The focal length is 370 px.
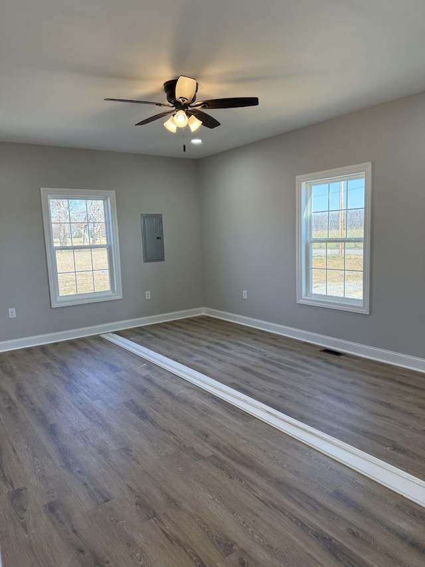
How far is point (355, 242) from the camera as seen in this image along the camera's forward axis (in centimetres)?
412

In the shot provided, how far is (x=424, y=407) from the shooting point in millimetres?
2871

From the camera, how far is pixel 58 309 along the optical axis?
16.8ft

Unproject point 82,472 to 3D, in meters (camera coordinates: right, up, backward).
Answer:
(-0.79, -1.15, -2.24)

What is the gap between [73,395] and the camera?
3.35 m

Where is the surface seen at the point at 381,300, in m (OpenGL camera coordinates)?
(1.77, -0.17, -3.86)

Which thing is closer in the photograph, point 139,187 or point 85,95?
point 85,95

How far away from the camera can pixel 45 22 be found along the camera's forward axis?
2.09 meters

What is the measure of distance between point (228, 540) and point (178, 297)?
4.70 metres

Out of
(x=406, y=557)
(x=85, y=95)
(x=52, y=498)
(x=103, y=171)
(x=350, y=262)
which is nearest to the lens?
(x=406, y=557)

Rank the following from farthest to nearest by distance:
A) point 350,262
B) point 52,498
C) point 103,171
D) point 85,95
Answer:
point 103,171
point 350,262
point 85,95
point 52,498

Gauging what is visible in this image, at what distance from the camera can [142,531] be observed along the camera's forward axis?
178cm

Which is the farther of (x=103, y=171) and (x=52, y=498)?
(x=103, y=171)

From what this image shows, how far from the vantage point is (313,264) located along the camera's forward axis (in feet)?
15.3

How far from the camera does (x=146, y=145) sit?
5051mm

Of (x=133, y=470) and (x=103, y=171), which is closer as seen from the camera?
(x=133, y=470)

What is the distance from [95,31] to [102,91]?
3.06 ft

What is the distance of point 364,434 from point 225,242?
3843 millimetres

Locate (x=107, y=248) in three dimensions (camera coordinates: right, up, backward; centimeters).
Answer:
(-158, 53, -553)

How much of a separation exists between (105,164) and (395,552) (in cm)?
528

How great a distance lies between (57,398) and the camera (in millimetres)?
3299

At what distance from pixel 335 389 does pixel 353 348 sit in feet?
3.52

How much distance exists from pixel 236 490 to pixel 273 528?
310 millimetres
